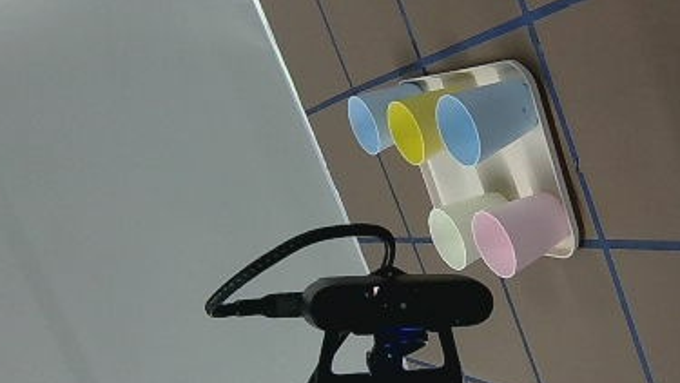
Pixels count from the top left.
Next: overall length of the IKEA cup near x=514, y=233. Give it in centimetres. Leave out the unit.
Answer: 9.9
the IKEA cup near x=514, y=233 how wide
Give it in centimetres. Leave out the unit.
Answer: 6.4
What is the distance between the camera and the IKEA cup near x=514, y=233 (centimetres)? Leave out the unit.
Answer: 84.9
